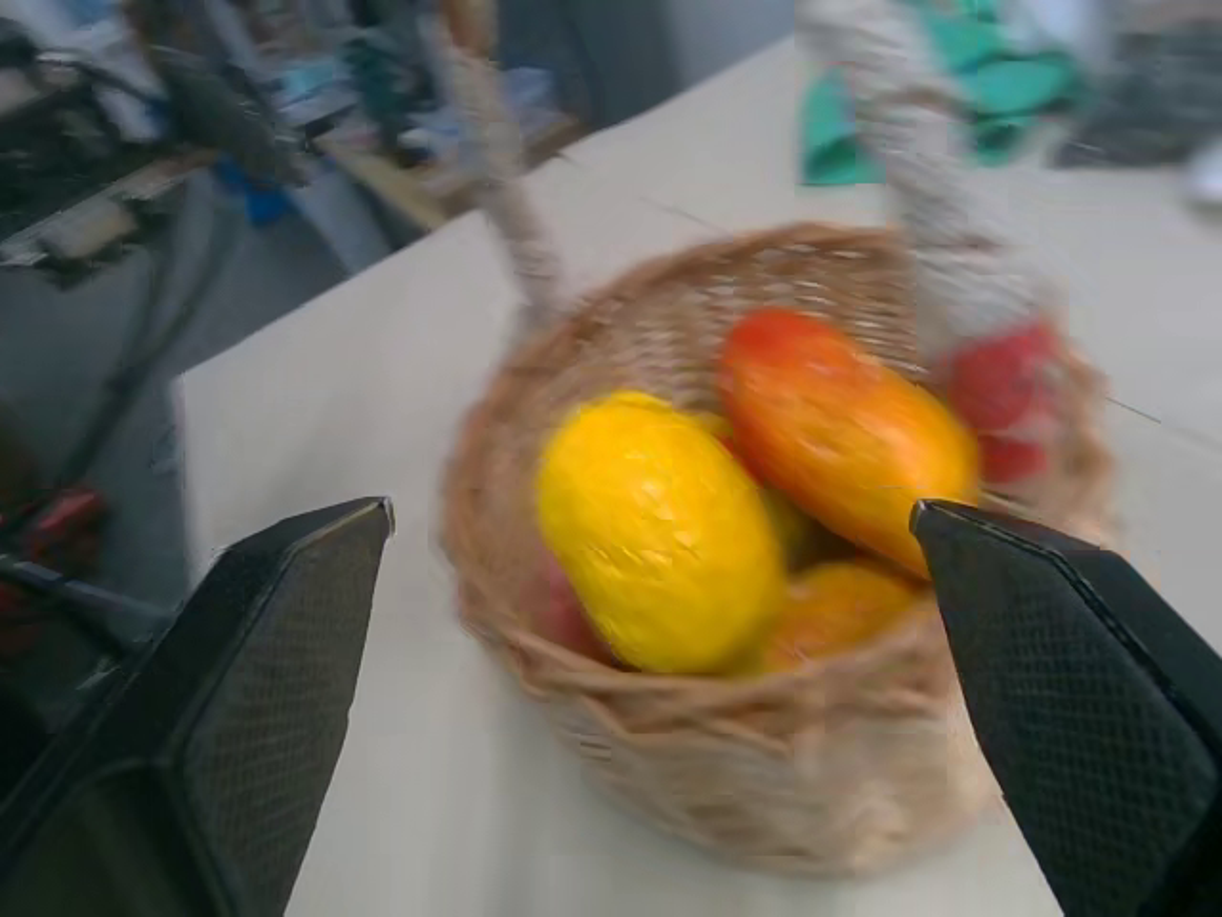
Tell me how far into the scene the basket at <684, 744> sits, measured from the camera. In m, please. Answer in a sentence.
In camera coordinates, the basket at <684, 744> has a depth of 0.155 meters.
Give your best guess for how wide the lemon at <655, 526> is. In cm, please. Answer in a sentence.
To fit around the lemon at <655, 526>, the fingers should spread 5.8 centimeters.
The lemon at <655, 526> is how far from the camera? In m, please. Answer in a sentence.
From where the picture was taken, the lemon at <655, 526> is about 0.190 meters away.
